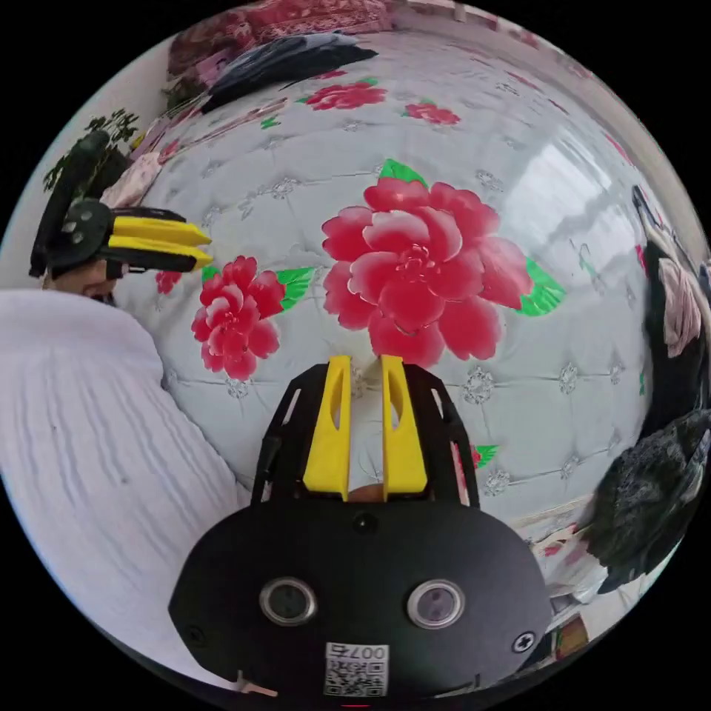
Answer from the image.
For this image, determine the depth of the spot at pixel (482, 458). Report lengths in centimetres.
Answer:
13cm.
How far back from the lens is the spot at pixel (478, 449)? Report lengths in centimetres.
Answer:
13cm.
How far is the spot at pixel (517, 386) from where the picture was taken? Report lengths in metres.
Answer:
0.13m.
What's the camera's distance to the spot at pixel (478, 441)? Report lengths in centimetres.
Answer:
13cm.
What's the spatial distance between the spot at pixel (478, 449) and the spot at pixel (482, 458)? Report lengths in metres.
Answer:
0.01m.
